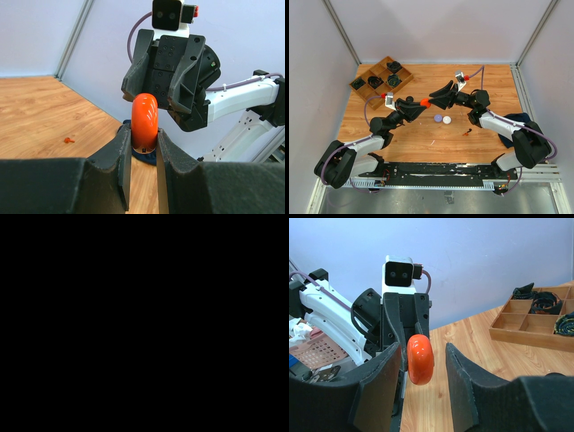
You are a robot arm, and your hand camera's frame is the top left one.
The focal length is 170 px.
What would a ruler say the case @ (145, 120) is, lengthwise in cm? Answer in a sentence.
The actual length of the case @ (145, 120) is close to 4.5 cm.
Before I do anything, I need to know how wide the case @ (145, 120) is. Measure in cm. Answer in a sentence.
Side to side, the width of the case @ (145, 120) is about 2.0 cm.
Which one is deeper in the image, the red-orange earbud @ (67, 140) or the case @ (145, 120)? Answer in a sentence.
Between the red-orange earbud @ (67, 140) and the case @ (145, 120), the one that lies farther from the camera is the red-orange earbud.
